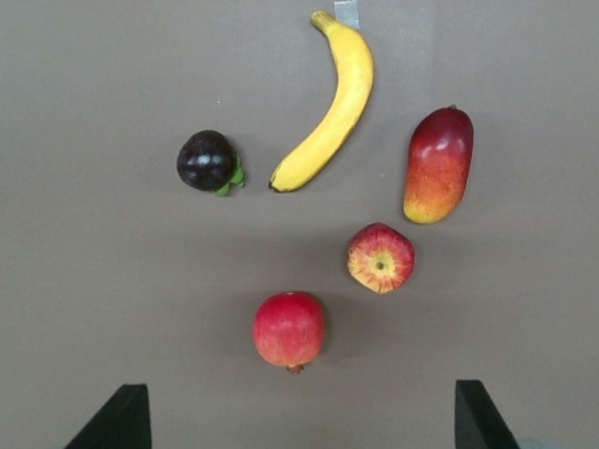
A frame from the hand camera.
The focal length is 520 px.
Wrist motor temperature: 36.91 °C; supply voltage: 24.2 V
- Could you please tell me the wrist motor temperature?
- The wrist motor temperature is 36.91 °C.
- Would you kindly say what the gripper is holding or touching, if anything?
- The gripper is not holding or touching anything.
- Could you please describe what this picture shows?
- The picture shows a yellow banana, a red and yellow mango, a red apple, a red pomegranate and a dark round fruit with green leaves at its stem, spread out on a plain grey surface with two dark gripper fingers at the bottom edge.
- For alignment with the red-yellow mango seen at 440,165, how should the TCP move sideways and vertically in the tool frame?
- Right by 109 mm / up by 64 mm
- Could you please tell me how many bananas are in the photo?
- There is one banana in the photo.
